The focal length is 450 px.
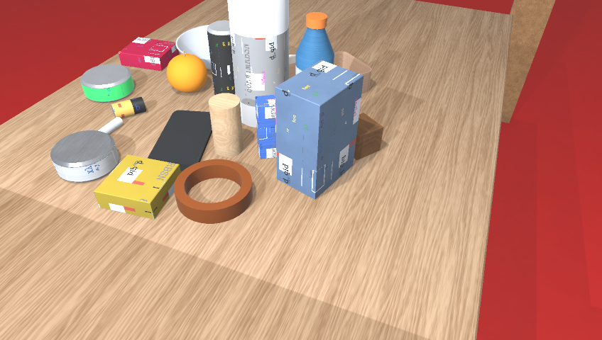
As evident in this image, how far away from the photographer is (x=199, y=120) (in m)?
0.743

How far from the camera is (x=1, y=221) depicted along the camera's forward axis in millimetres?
574

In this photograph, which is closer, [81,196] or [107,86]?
[81,196]

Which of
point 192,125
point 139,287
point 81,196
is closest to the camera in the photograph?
point 139,287

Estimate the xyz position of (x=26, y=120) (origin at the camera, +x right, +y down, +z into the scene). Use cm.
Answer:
(-45.2, -8.3, 74.8)

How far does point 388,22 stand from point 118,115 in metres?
0.677

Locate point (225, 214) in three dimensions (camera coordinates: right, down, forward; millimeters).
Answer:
(-96, 57, 574)

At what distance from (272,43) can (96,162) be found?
11.71 inches

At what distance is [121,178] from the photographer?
59.6 cm

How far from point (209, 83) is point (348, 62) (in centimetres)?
26.7

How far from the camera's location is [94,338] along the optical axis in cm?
45.5

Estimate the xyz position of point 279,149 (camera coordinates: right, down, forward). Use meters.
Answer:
(-0.029, -0.028, 0.607)

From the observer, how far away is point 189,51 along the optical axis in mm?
915

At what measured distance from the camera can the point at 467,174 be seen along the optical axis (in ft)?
2.173

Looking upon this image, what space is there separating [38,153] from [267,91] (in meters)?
0.357

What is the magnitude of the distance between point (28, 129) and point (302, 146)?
0.466 m

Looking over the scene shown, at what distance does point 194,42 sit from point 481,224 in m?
0.663

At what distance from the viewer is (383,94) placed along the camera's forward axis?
2.734 ft

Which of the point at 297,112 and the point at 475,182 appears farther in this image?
the point at 475,182

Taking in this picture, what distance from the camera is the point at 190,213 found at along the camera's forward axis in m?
0.574

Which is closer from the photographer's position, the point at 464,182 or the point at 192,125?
the point at 464,182

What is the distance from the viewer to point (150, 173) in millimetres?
605

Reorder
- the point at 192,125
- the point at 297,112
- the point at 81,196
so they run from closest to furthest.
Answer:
the point at 297,112
the point at 81,196
the point at 192,125
